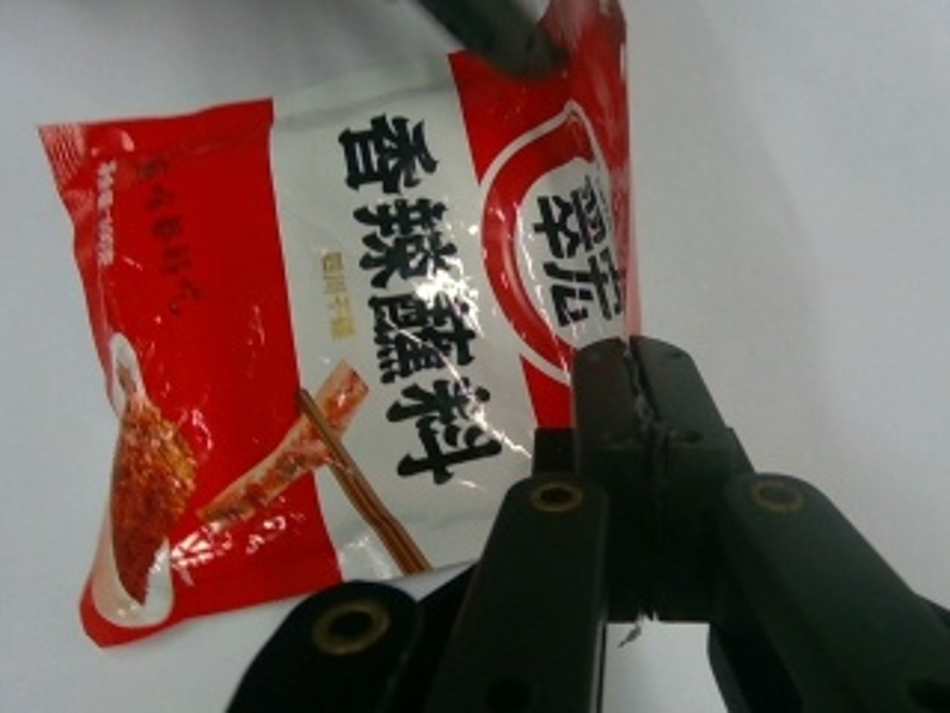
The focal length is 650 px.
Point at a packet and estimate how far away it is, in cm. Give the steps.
Pixel: (357, 256)
Edges: (104, 377), (629, 252)
Span in pixels = sqrt((629 - 104)^2 + (377 - 252)^2) = 540 px
True span: about 14.8 cm
Distance from the camera = focal length * true span / span in pixels = 650 * 14.8 / 540 = 17.8 cm
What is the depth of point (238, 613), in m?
0.17
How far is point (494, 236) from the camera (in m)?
0.19
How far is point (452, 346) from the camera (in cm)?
17.8
